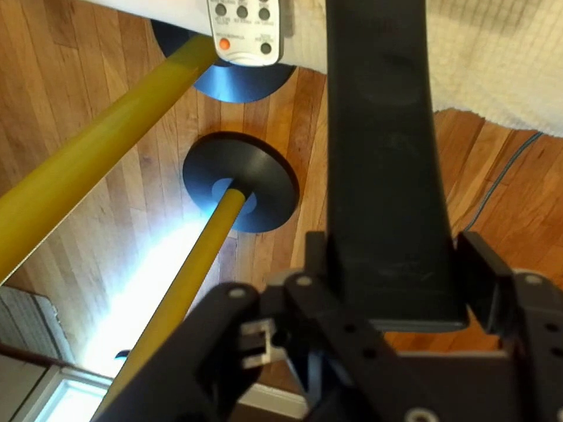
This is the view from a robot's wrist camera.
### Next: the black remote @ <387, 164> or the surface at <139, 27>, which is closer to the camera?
the black remote @ <387, 164>

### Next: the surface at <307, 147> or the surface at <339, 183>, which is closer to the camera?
the surface at <339, 183>

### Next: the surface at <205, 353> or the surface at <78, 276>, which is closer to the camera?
the surface at <205, 353>

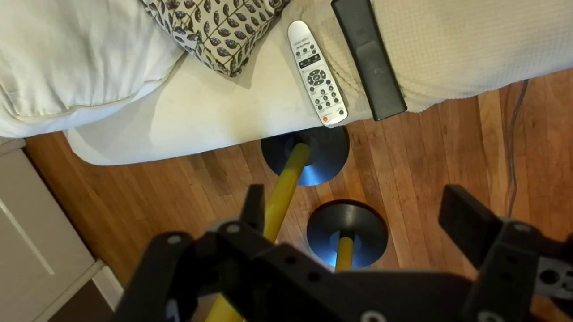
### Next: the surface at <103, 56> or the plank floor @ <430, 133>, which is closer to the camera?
the surface at <103, 56>

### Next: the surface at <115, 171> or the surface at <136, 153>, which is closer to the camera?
the surface at <136, 153>

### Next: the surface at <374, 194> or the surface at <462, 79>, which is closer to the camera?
the surface at <462, 79>

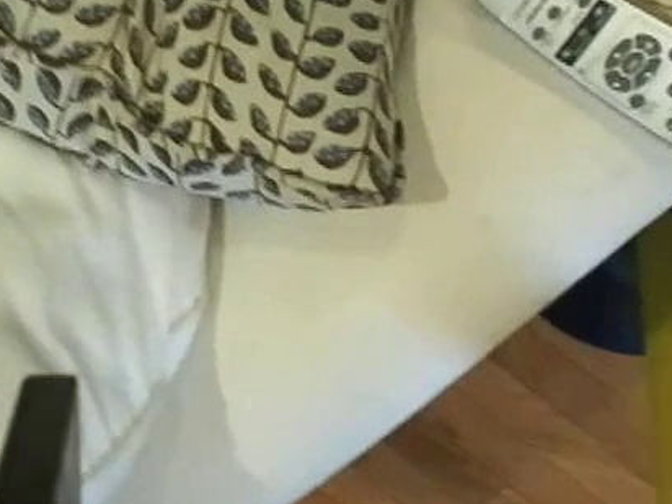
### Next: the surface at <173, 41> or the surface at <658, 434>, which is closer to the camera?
the surface at <173, 41>

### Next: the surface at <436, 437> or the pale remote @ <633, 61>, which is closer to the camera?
the pale remote @ <633, 61>

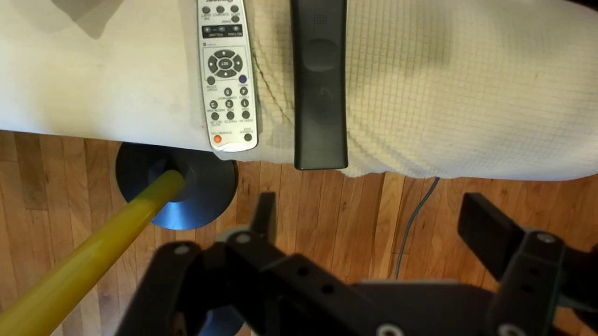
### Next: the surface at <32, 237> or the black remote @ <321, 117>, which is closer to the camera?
the black remote @ <321, 117>

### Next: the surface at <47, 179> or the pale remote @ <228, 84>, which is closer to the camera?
the pale remote @ <228, 84>

